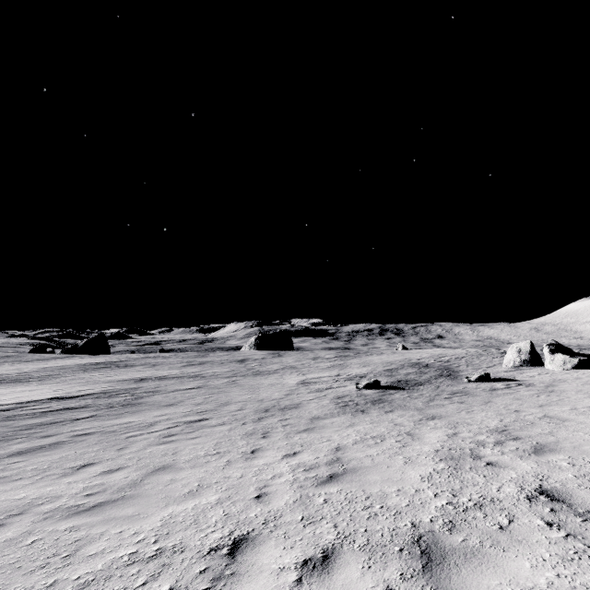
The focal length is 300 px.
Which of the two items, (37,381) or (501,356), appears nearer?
(37,381)

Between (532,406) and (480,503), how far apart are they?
8.63 m

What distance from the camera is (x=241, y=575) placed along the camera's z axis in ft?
9.97

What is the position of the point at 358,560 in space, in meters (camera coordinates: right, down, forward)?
(0.66, 2.78, 3.09)

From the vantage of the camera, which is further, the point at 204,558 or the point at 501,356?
the point at 501,356

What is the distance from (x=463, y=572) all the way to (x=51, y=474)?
8.39 meters

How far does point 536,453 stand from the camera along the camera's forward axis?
5.58 metres

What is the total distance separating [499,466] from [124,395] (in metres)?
20.7

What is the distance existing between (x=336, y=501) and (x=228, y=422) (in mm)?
7603

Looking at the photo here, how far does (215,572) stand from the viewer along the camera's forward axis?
10.2ft

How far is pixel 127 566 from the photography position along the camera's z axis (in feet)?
11.1

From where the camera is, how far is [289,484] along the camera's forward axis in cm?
529

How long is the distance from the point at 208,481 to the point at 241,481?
2.29 feet

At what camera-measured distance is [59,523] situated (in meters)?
4.57

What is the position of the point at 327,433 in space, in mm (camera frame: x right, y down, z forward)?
(982, 4163, 8852)

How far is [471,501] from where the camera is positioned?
13.1ft

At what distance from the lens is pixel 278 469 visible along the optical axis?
242 inches

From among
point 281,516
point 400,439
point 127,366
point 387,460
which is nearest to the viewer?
point 281,516

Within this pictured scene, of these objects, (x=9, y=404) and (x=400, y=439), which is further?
(x=9, y=404)

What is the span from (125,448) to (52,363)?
53.1 metres

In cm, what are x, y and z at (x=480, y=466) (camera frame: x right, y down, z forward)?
(331, 304, 525)

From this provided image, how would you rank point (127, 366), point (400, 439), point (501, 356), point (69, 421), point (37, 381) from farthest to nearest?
point (127, 366) → point (501, 356) → point (37, 381) → point (69, 421) → point (400, 439)

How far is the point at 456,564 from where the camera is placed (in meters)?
2.86
